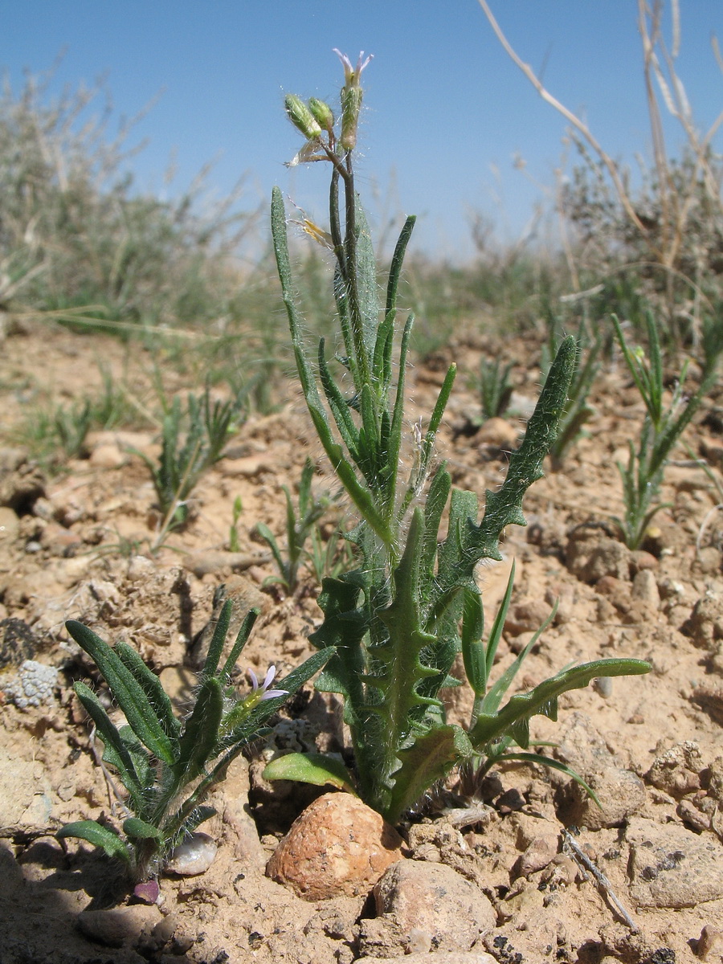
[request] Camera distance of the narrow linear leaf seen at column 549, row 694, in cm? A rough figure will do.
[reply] approximately 18 centimeters
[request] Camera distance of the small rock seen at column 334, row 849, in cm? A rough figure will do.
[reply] approximately 19 centimeters
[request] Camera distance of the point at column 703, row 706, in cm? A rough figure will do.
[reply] approximately 23 centimeters
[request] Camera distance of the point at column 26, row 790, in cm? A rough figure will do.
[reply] approximately 20 centimeters
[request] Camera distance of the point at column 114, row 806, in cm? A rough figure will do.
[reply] approximately 20 centimeters
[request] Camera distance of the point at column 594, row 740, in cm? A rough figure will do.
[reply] approximately 22 centimeters
